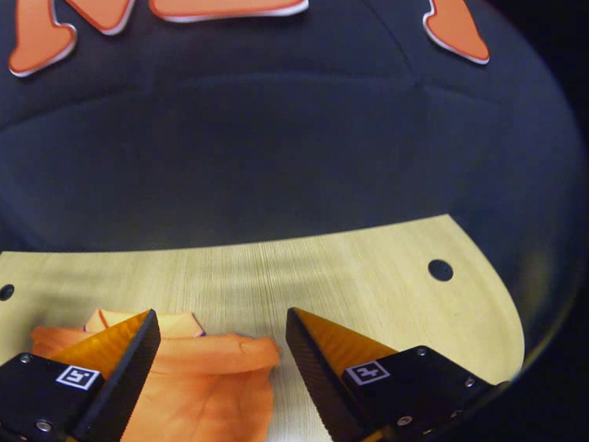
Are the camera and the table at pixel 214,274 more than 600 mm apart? no
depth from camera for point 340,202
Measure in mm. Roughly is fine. 385 mm
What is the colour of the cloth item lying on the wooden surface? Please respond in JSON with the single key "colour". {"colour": "orange"}
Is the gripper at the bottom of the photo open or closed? The gripper is open.
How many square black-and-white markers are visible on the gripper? Two markers
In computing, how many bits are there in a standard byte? Eight bits
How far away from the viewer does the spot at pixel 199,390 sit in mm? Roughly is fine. 203 mm
